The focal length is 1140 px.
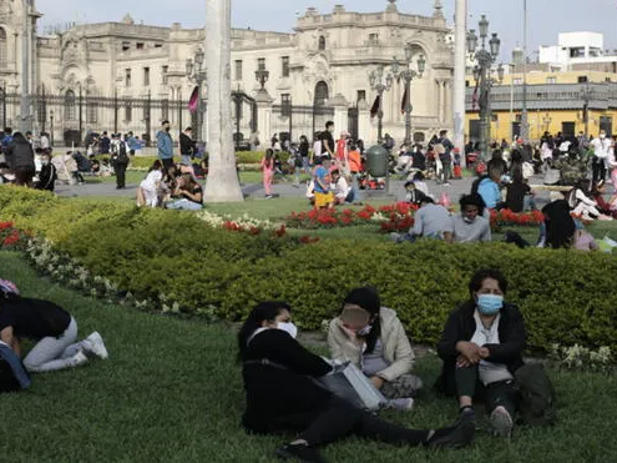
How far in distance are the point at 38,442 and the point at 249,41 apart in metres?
72.7

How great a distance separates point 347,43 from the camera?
71.2m

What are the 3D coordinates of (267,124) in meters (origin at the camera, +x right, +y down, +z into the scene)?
(-1.71, -4.47, 47.41)

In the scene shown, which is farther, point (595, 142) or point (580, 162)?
point (595, 142)

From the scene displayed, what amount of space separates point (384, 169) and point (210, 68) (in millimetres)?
4480

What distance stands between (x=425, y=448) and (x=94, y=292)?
219 inches

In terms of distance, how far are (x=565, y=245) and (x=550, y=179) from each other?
11.4m

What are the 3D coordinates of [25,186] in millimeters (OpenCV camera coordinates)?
(-4595, -729, 18395)

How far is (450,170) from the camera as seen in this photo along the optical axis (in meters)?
31.9

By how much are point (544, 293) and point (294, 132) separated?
57.2 meters

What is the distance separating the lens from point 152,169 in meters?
19.9

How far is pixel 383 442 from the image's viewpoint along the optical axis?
6142 mm

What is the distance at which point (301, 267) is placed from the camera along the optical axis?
32.2 ft

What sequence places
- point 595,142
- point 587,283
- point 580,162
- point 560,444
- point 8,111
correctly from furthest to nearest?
1. point 8,111
2. point 595,142
3. point 580,162
4. point 587,283
5. point 560,444

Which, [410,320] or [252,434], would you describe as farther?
[410,320]

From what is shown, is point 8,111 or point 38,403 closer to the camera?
point 38,403

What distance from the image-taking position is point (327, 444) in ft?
19.9

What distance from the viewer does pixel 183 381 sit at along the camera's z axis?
758 centimetres

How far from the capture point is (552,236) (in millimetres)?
11136

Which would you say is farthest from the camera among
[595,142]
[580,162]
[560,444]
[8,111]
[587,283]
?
[8,111]

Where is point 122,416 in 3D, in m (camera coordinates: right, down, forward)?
(-1.09, 1.08, 6.66)

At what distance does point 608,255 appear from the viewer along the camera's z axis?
29.3 feet

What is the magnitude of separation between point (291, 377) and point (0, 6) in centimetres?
6504
